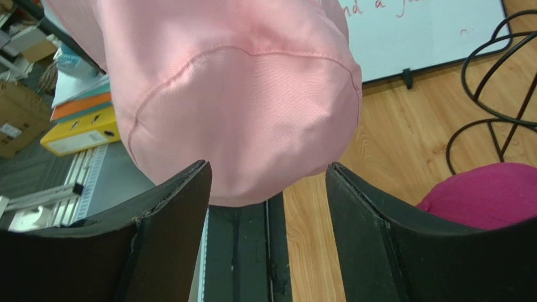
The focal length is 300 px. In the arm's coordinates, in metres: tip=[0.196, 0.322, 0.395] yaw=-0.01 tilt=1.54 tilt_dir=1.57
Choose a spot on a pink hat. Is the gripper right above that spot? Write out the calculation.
Pink hat: at (216, 42)
Where the gripper would land: (356, 295)
Error right in the image ≈ -0.019 m
Error up in the image ≈ 0.070 m
Image right, in the arm's axes = (cos(yaw), sin(yaw)) = (cos(-0.01), sin(-0.01)) = (1.000, -0.010)
Image up, in the arm's axes = (-sin(yaw), cos(yaw)) = (0.010, 1.000)
Move = error right * image right + error up * image up = -0.019 * (1.000, -0.010) + 0.070 * (0.010, 1.000) = (-0.018, 0.070) m
Goal = tip + move = (0.196, 0.322) + (-0.018, 0.070) = (0.178, 0.392) m
Distance to move = sqrt((-0.018)^2 + 0.070^2) = 0.072 m
Lined up (within 0.02 m)? 0.072 >= 0.02, so no
